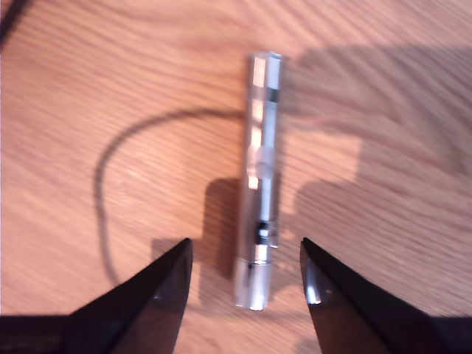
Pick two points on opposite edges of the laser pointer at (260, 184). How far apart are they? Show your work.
Actual size: about 11.1 cm
Opposite edges: (252, 310), (270, 51)
Size in pixels = sqrt((270 - 252)^2 + (310 - 51)^2) = 260 px
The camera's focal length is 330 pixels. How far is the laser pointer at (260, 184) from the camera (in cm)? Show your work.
Depth = focal length * actual size / size in pixels = 330 * 11.1 / 260 = 14.1 cm
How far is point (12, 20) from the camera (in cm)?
15.0
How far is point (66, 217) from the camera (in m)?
0.161
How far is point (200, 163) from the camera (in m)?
0.158
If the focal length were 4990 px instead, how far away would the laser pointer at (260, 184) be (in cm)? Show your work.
Depth = focal length * actual size / size in pixels = 4990 * 11.1 / 260 = 213.0 cm
